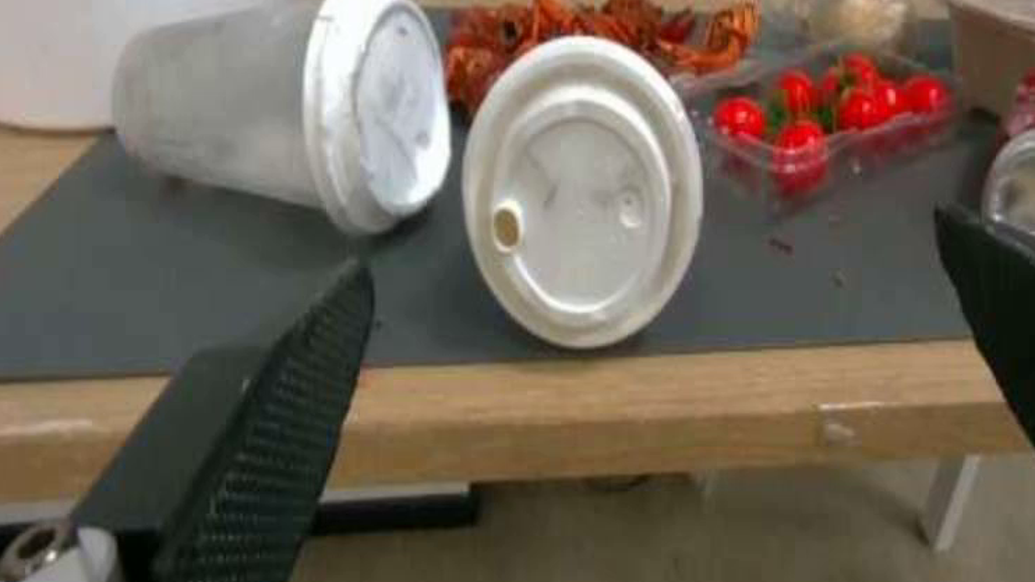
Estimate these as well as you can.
the frosted cup at pixel (x=308, y=103) len:
15.1 cm
depth at the frosted cup at pixel (x=308, y=103):
26.9 cm
